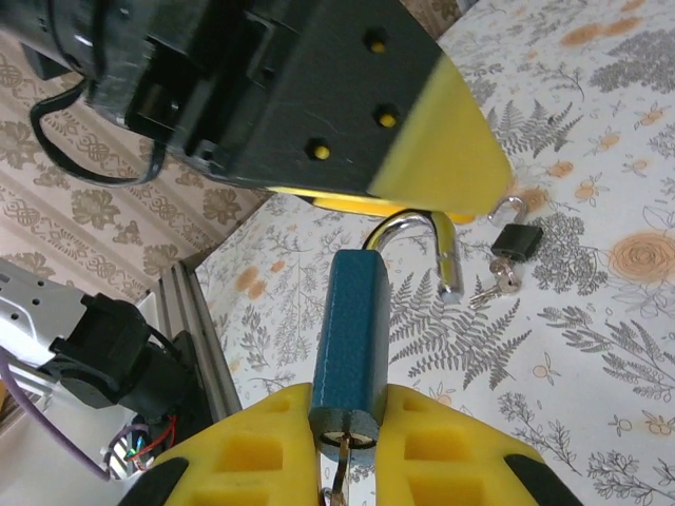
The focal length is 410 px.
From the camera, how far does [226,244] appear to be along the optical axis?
0.656 metres

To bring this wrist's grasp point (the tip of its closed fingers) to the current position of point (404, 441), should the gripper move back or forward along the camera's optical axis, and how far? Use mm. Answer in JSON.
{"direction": "back", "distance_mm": 25}

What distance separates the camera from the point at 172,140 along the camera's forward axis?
0.341 ft

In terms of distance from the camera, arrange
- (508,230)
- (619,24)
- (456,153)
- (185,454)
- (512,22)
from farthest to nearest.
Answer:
(512,22) > (619,24) > (508,230) > (456,153) > (185,454)

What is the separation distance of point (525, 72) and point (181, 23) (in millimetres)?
496

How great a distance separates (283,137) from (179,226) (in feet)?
2.201

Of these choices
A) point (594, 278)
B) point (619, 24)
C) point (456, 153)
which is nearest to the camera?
point (456, 153)

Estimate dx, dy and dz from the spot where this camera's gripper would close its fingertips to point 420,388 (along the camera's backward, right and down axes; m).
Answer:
(-0.210, 0.058, 0.065)

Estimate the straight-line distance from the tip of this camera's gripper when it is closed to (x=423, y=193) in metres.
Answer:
0.053

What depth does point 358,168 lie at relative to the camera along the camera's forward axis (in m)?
0.094

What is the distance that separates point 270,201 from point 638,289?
516mm

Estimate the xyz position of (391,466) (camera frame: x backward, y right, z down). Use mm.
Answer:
(-62, 8, 32)

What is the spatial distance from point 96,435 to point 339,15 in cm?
60.7

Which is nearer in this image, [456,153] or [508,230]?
[456,153]

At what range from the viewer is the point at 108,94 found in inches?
3.87

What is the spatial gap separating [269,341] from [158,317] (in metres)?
0.279

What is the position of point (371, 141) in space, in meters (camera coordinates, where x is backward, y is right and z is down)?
(-0.093, 0.007, -0.025)

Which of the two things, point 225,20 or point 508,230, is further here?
point 508,230

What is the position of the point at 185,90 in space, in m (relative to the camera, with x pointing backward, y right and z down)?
(-0.108, -0.041, -0.043)

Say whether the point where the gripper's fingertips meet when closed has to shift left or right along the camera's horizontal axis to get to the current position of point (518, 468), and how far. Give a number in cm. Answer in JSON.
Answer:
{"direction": "right", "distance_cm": 2.5}

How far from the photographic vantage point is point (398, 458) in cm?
6.3

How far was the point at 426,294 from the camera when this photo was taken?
356 millimetres

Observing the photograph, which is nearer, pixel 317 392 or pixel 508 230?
pixel 317 392

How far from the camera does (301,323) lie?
0.428 meters

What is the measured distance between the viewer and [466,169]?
0.331ft

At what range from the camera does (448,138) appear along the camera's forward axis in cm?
9.5

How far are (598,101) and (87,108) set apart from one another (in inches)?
25.47
